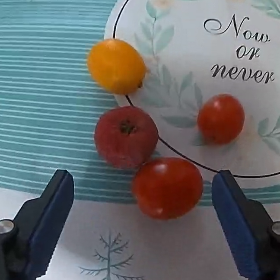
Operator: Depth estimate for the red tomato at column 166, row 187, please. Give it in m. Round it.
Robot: 0.12 m.
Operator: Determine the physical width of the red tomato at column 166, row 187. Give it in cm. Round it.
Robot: 4 cm.
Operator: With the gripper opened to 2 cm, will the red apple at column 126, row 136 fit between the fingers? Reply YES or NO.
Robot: NO.
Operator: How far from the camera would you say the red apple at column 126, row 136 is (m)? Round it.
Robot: 0.13 m.
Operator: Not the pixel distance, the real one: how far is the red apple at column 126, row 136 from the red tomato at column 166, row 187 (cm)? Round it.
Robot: 3 cm.
